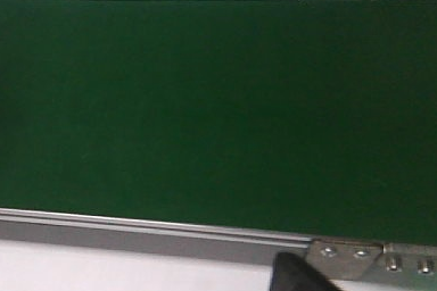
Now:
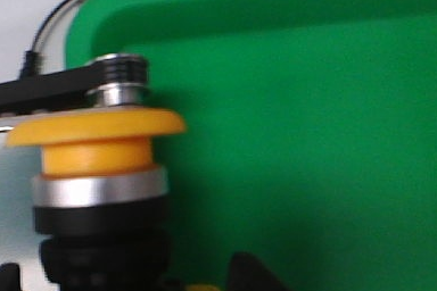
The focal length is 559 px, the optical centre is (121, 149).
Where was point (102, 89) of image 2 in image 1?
out of view
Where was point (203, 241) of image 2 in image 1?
out of view
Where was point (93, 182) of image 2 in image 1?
moved
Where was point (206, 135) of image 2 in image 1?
out of view
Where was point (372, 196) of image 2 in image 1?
out of view
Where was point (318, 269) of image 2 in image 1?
out of view
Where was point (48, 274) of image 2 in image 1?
on the gripper
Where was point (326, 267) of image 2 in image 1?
out of view
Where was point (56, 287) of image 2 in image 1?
on the gripper
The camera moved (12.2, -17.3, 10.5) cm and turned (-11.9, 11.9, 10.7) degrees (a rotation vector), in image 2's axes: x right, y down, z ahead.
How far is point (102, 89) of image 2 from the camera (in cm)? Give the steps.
Same point in image 1: out of view, so can't triangulate
Depth ≈ 23.0 cm
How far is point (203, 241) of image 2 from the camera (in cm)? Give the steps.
Same point in image 1: out of view, so can't triangulate
Depth ≈ 28.0 cm
